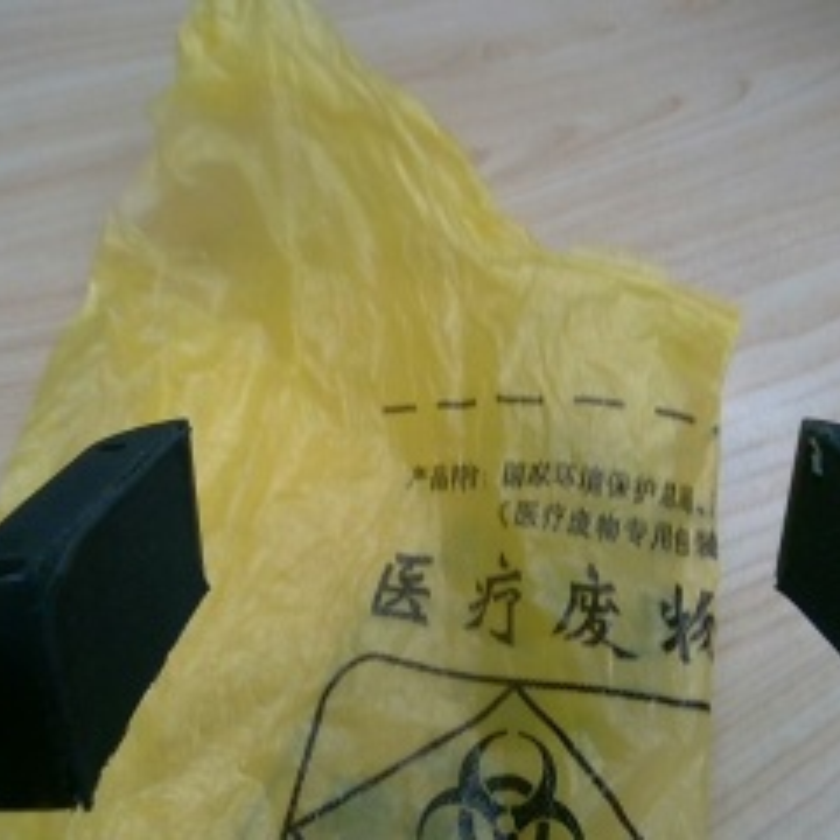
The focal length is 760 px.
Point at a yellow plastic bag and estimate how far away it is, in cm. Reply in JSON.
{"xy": [439, 383], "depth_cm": 16.9}
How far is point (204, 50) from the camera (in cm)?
19.3
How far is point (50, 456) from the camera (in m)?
0.172
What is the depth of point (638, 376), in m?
0.153
